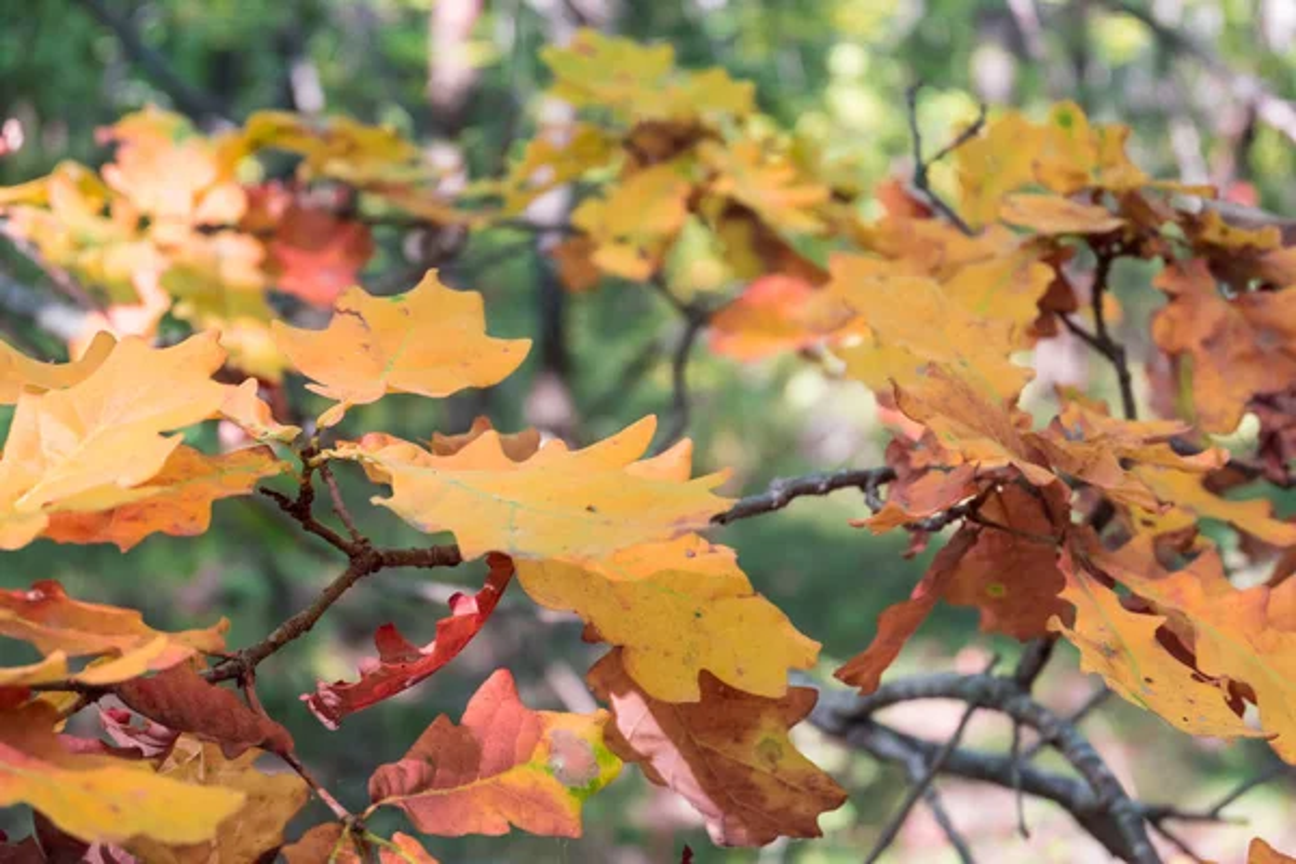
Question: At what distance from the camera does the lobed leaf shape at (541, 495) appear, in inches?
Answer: 20.6 in

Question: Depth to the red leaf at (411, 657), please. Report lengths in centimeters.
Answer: 58.0 cm

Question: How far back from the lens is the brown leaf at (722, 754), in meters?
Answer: 0.590 m

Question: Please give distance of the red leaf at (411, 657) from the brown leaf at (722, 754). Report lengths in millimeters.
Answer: 103 mm

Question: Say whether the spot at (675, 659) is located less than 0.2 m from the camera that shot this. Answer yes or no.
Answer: no

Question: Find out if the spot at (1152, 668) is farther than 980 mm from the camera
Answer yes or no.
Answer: no

